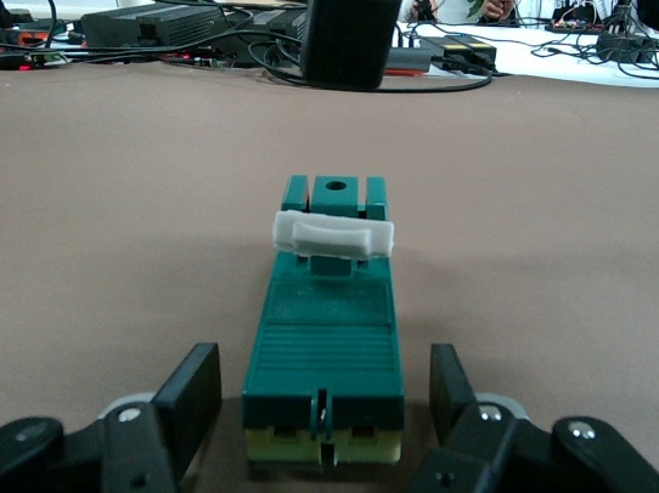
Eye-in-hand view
Input: what length is the white slider
Output: About 3.8 cm.
Input: Judging by the image, how wide do you think the white slider is?
Output: About 1.3 cm.
